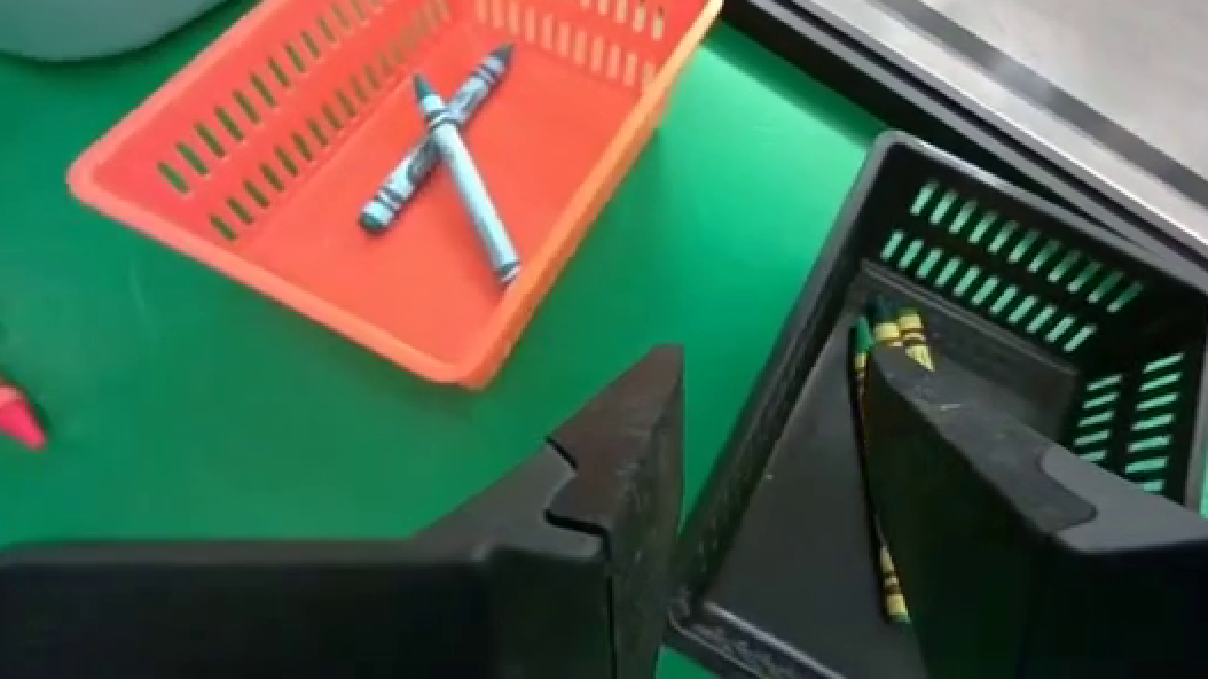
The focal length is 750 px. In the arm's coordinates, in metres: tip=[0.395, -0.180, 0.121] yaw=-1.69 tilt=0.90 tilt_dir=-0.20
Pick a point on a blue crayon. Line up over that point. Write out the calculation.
Blue crayon: pixel (443, 136)
Where the gripper would land: (730, 510)
Offset right in the image ≈ -0.092 m
Offset up in the image ≈ 0.121 m
Image right, in the arm's axes = (cos(yaw), sin(yaw)) = (cos(-1.69), sin(-1.69)) = (-0.119, -0.993)
Image up, in the arm's axes = (-sin(yaw), cos(yaw)) = (0.993, -0.119)
Move = offset right × image right + offset up × image up = -0.092 × (-0.119, -0.993) + 0.121 × (0.993, -0.119) = (0.131, 0.077) m
Goal = tip + move = (0.395, -0.180) + (0.131, 0.077) = (0.526, -0.103) m
Distance to move = √(0.131² + 0.077²) = 0.152 m
Lined up to begin with (within 0.02 m)? 0.152 ≥ 0.02, so no
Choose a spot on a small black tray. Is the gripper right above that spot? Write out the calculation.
Small black tray: pixel (1076, 331)
Where the gripper would land: (730, 510)
Offset right in the image ≈ 0.119 m
Offset up in the image ≈ 0.066 m
Image right, in the arm's axes = (cos(yaw), sin(yaw)) = (cos(-1.69), sin(-1.69)) = (-0.119, -0.993)
Image up, in the arm's axes = (-sin(yaw), cos(yaw)) = (0.993, -0.119)
Move = offset right × image right + offset up × image up = 0.119 × (-0.119, -0.993) + 0.066 × (0.993, -0.119) = (0.051, -0.126) m
Goal = tip + move = (0.395, -0.180) + (0.051, -0.126) = (0.446, -0.306) m
Distance to move = √(0.051² + (-0.126)²) = 0.136 m
Lined up (within 0.02 m)? 0.136 ≥ 0.02, so no
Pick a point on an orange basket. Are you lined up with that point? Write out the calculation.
Orange basket: pixel (241, 166)
Where the gripper would land: (730, 510)
Offset right in the image ≈ -0.143 m
Offset up in the image ≈ 0.096 m
Image right, in the arm's axes = (cos(yaw), sin(yaw)) = (cos(-1.69), sin(-1.69)) = (-0.119, -0.993)
Image up, in the arm's axes = (-sin(yaw), cos(yaw)) = (0.993, -0.119)
Move = offset right × image right + offset up × image up = -0.143 × (-0.119, -0.993) + 0.096 × (0.993, -0.119) = (0.112, 0.131) m
Goal = tip + move = (0.395, -0.180) + (0.112, 0.131) = (0.507, -0.049) m
Distance to move = √(0.112² + 0.131²) = 0.172 m
Lined up (within 0.02 m)? 0.172 ≥ 0.02, so no
